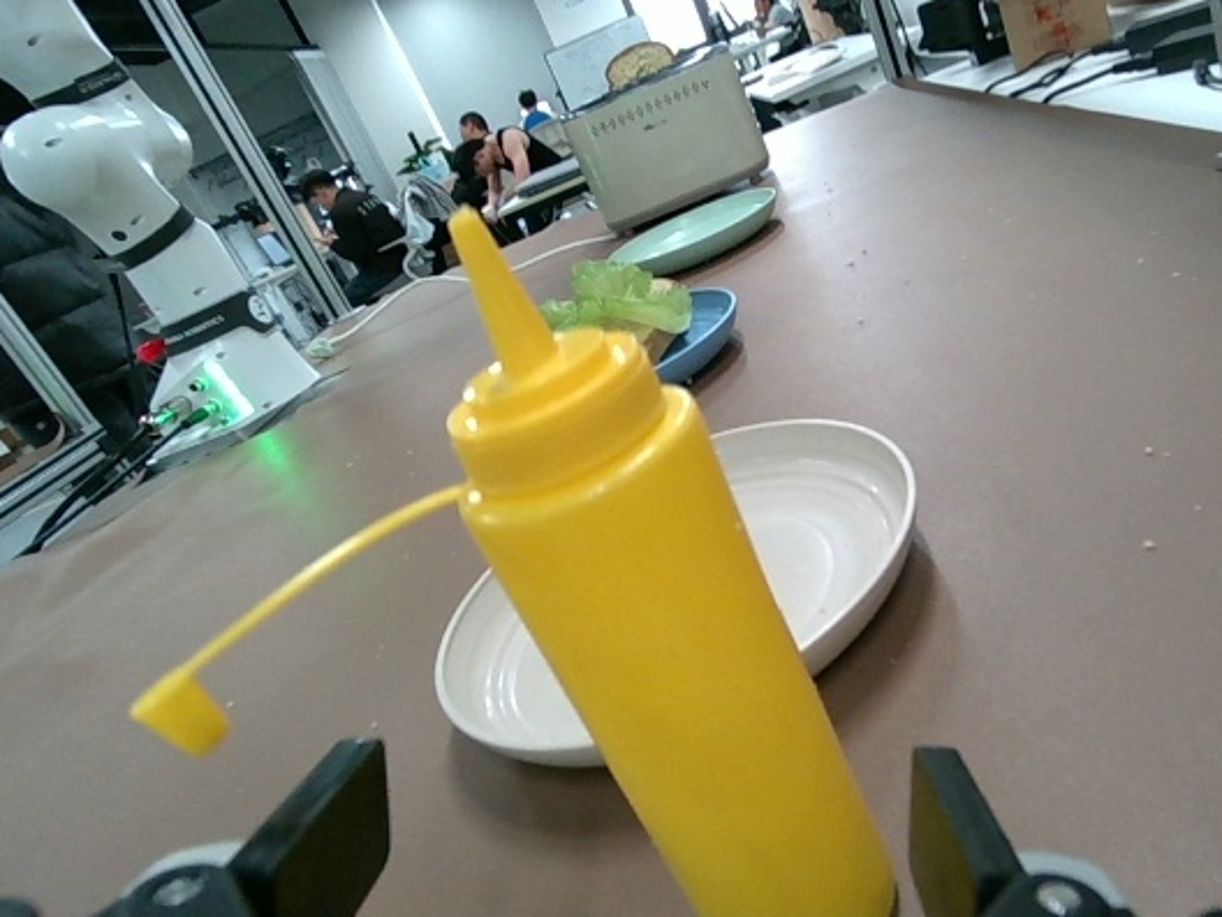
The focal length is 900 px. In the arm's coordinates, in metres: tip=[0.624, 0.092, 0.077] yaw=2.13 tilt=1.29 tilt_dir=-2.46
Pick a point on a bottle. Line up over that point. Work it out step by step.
Bottle: at (665, 644)
Where the gripper would land: (657, 765)
Gap right in the image ≈ 0.010 m
Gap up in the image ≈ 0.005 m
Image right, in the arm's axes = (cos(yaw), sin(yaw)) = (cos(2.13), sin(2.13)) = (-0.531, 0.848)
Image up, in the arm's axes = (-sin(yaw), cos(yaw)) = (-0.848, -0.531)
Move = gap right × image right + gap up × image up = 0.010 × (-0.531, 0.848) + 0.005 × (-0.848, -0.531) = (-0.010, 0.006) m
New position = tip + move = (0.624, 0.092) + (-0.010, 0.006) = (0.614, 0.098) m
Length of the move = √((-0.010)² + 0.006²) = 0.012 m
Lined up before the move (within 0.02 m)? 0.012 < 0.02, so yes
